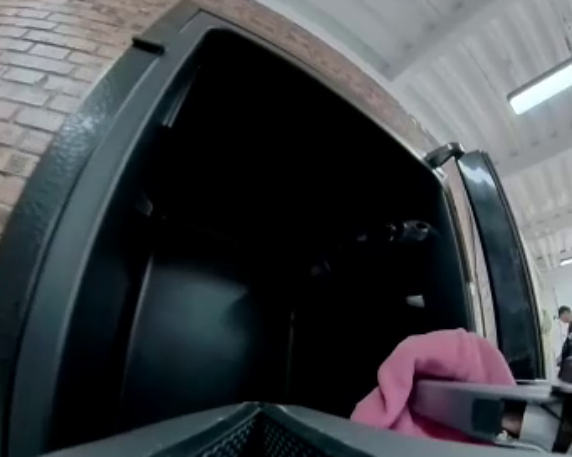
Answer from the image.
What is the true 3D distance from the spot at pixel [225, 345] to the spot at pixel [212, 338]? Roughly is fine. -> 26mm.
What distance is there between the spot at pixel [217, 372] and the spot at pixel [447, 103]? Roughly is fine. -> 2655mm.
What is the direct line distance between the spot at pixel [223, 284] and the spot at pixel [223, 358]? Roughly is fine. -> 125mm.
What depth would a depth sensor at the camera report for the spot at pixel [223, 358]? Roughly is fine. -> 361mm.
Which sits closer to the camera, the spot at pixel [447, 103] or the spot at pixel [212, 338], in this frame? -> The spot at pixel [212, 338].
